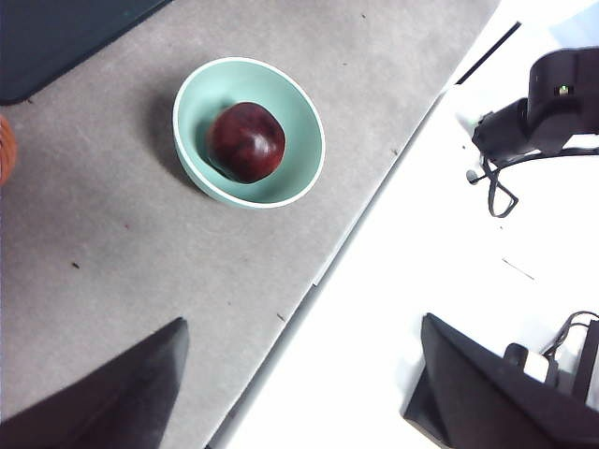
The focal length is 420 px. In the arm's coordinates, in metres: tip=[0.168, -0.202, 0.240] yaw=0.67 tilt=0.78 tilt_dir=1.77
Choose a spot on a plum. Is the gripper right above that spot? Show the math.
Plum: at (245, 141)
Going straight down, the gripper lands at: (188, 351)
Gap right in the image ≈ 0.020 m
Gap up in the image ≈ 0.148 m
Image right, in the arm's axes = (cos(yaw), sin(yaw)) = (cos(0.67), sin(0.67)) = (0.784, 0.621)
Image up, in the arm's axes = (-sin(yaw), cos(yaw)) = (-0.621, 0.784)
Move = gap right × image right + gap up × image up = 0.020 × (0.784, 0.621) + 0.148 × (-0.621, 0.784) = (-0.076, 0.128) m
Target = tip + move = (0.168, -0.202) + (-0.076, 0.128) = (0.092, -0.074) m
Distance to move = √((-0.076)² + 0.128²) = 0.149 m
Lined up (within 0.02 m)? 0.149 ≥ 0.02, so no
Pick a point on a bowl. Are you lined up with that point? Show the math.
Bowl: at (305, 179)
Going straight down, the gripper lands at: (188, 351)
Gap right in the image ≈ 0.075 m
Gap up in the image ≈ 0.133 m
Image right, in the arm's axes = (cos(yaw), sin(yaw)) = (cos(0.67), sin(0.67)) = (0.784, 0.621)
Image up, in the arm's axes = (-sin(yaw), cos(yaw)) = (-0.621, 0.784)
Move = gap right × image right + gap up × image up = 0.075 × (0.784, 0.621) + 0.133 × (-0.621, 0.784) = (-0.024, 0.151) m
Target = tip + move = (0.168, -0.202) + (-0.024, 0.151) = (0.144, -0.051) m
Distance to move = √((-0.024)² + 0.151²) = 0.153 m
Lined up (within 0.02 m)? 0.153 ≥ 0.02, so no
